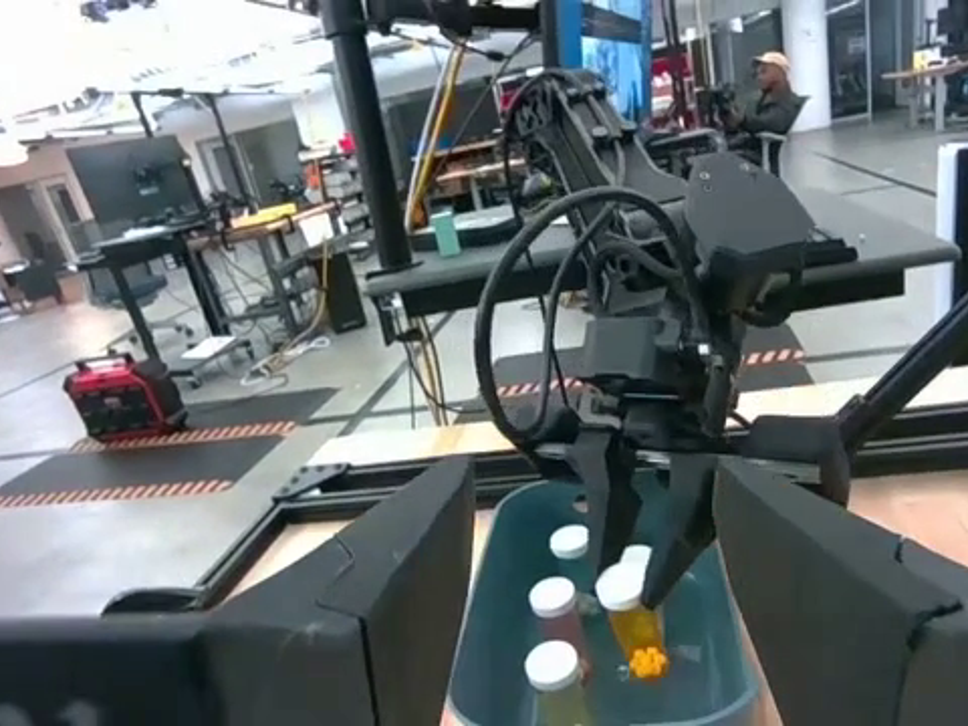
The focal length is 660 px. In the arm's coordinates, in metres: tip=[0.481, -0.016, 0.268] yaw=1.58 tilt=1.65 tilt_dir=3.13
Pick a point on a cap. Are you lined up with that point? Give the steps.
Cap: at (553, 668)
Going straight down, the gripper lands: below the image
Offset right in the image ≈ -0.033 m
Offset up in the image ≈ 0.175 m
Image right, in the arm's axes = (cos(yaw), sin(yaw)) = (cos(1.58), sin(1.58)) = (-0.009, 1.000)
Image up, in the arm's axes = (-sin(yaw), cos(yaw)) = (-1.000, -0.009)
Move = offset right × image right + offset up × image up = -0.033 × (-0.009, 1.000) + 0.175 × (-1.000, -0.009) = (-0.175, -0.035) m
Target = tip + move = (0.481, -0.016) + (-0.175, -0.035) = (0.306, -0.051) m
Length of the move = √((-0.175)² + (-0.035)²) = 0.178 m
Lined up (within 0.02 m)? 0.178 ≥ 0.02, so no
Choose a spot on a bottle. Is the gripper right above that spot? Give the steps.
Bottle: at (634, 622)
Going straight down, the gripper lands: below the image
Offset right in the image ≈ 0.011 m
Offset up in the image ≈ 0.185 m
Image right, in the arm's axes = (cos(yaw), sin(yaw)) = (cos(1.58), sin(1.58)) = (-0.009, 1.000)
Image up, in the arm's axes = (-sin(yaw), cos(yaw)) = (-1.000, -0.009)
Move = offset right × image right + offset up × image up = 0.011 × (-0.009, 1.000) + 0.185 × (-1.000, -0.009) = (-0.185, 0.009) m
Target = tip + move = (0.481, -0.016) + (-0.185, 0.009) = (0.296, -0.007) m
Length of the move = √((-0.185)² + 0.009²) = 0.185 m
Lined up (within 0.02 m)? 0.185 ≥ 0.02, so no
